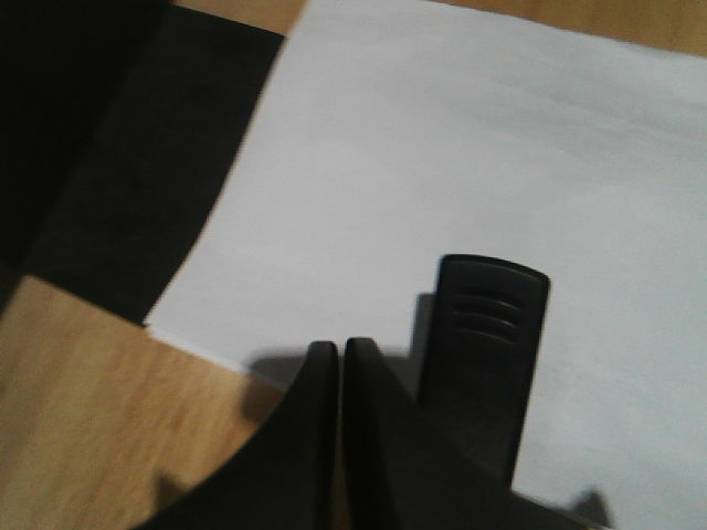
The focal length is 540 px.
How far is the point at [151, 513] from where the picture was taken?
9.0 in
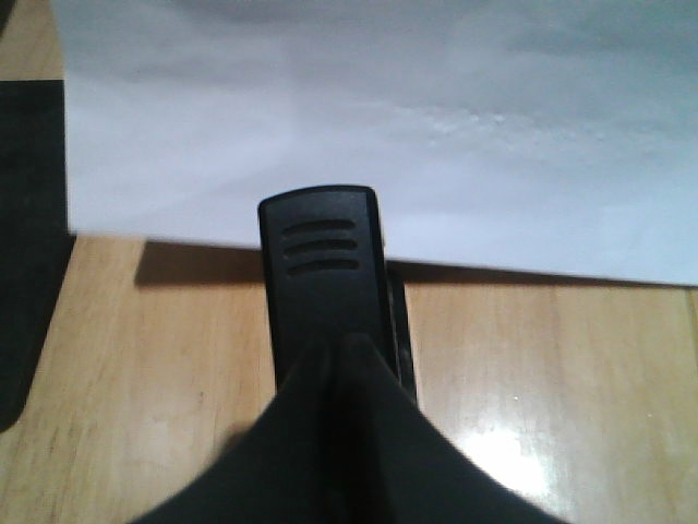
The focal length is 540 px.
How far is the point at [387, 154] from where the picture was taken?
9.0 in
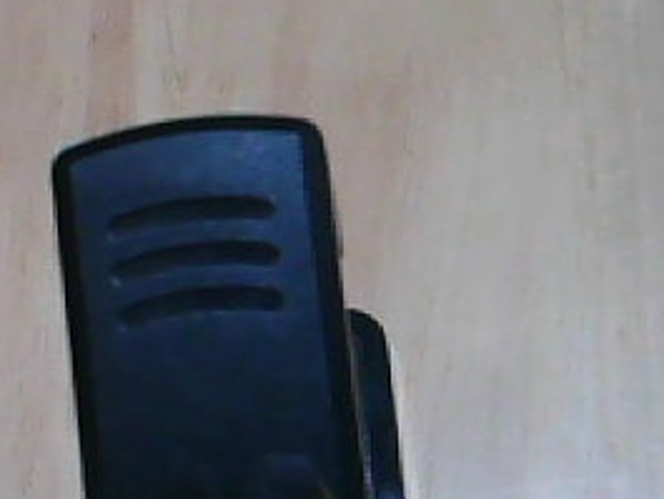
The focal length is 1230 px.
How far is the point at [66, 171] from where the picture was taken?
5.4 in
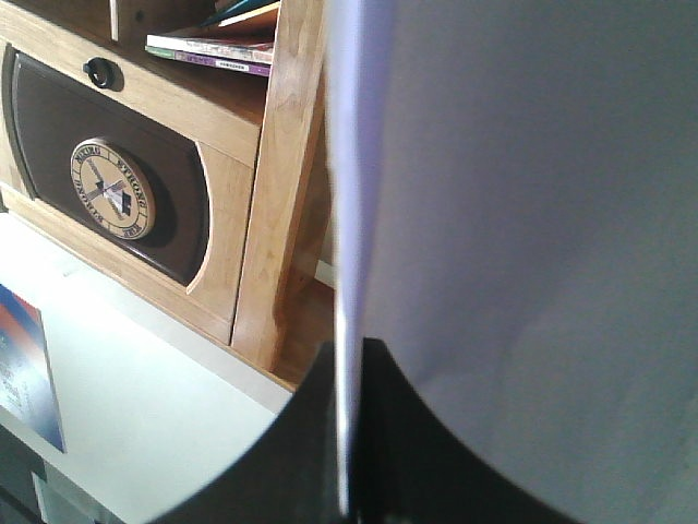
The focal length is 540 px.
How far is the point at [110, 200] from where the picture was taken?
29.2 in
